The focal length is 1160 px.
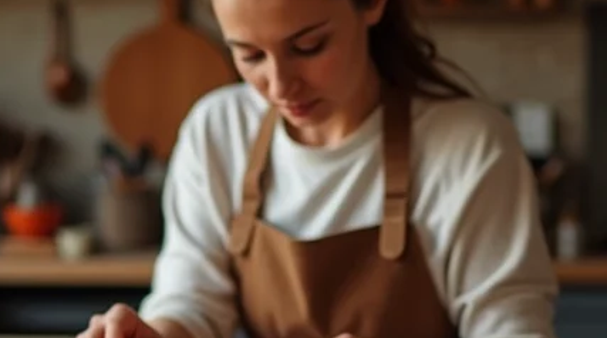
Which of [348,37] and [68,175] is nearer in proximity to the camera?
[348,37]

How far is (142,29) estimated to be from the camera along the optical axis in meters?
4.06

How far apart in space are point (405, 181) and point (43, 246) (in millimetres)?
1927

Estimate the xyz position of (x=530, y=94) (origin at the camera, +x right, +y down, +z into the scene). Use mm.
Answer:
(779, -255, 4144)

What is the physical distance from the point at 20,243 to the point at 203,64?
2.98 ft

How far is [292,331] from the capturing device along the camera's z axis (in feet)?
6.63

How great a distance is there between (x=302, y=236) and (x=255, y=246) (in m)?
0.08

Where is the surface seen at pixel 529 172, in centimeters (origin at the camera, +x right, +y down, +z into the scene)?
(37, 1, 197)

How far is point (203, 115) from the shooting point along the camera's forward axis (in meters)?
2.11

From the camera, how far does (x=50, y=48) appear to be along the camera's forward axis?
4.06 m

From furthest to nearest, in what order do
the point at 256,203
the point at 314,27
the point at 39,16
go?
the point at 39,16, the point at 256,203, the point at 314,27

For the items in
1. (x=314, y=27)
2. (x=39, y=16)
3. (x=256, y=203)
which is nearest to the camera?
(x=314, y=27)

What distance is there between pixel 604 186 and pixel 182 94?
4.92 ft

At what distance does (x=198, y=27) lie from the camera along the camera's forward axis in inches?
160

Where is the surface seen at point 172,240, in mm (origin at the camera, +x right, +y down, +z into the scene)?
(-233, 128, 2057)

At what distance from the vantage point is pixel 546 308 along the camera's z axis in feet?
6.17

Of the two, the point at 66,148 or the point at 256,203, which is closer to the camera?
the point at 256,203

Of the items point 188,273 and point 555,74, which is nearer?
point 188,273

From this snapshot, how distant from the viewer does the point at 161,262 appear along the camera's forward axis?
2.04 m

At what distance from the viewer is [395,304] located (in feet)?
6.44

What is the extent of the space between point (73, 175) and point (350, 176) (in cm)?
230

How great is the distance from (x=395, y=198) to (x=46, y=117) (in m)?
2.40

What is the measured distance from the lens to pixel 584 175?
4166 millimetres
